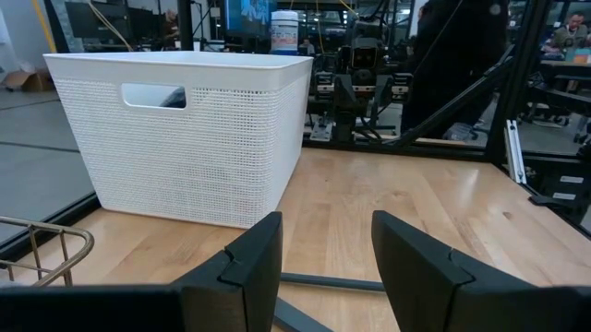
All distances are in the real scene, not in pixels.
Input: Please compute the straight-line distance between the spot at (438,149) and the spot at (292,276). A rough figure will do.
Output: 564 mm
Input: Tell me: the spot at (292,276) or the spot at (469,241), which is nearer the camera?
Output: the spot at (292,276)
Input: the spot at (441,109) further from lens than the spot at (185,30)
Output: no
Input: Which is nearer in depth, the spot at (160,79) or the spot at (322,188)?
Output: the spot at (160,79)
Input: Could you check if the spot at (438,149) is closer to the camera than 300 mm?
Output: no
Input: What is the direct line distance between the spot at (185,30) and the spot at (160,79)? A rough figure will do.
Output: 852 mm
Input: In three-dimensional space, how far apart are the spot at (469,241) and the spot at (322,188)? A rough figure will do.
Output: 242 mm
